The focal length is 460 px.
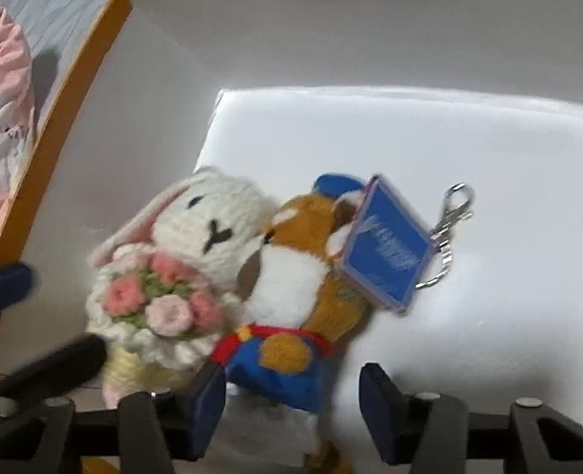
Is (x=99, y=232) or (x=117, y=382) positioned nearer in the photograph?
(x=117, y=382)

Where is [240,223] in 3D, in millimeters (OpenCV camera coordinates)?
(-23, -6, 210)

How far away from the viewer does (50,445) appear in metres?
0.067

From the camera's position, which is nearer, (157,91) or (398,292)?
(398,292)

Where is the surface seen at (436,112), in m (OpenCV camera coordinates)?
(0.078, -0.068, 0.235)

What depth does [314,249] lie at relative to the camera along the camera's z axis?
0.599 ft

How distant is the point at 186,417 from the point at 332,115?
205mm

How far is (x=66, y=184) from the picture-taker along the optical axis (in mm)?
210

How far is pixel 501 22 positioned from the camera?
0.524ft

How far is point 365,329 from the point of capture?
218 millimetres

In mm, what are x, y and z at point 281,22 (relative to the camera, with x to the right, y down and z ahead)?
(-5, -105, 208)

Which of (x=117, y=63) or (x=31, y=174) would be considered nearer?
(x=31, y=174)

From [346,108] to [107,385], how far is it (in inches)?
7.61

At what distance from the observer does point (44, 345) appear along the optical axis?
0.672ft

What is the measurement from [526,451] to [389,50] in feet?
0.626

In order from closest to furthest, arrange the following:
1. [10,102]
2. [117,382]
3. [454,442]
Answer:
1. [454,442]
2. [117,382]
3. [10,102]

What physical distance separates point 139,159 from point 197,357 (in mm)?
127

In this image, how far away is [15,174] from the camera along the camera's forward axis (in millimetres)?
370

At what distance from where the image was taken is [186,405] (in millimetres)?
101

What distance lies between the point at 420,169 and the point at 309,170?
0.206ft

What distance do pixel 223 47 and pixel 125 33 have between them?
56 mm

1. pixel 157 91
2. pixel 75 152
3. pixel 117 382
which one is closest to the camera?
pixel 117 382

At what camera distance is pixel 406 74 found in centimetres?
22.2
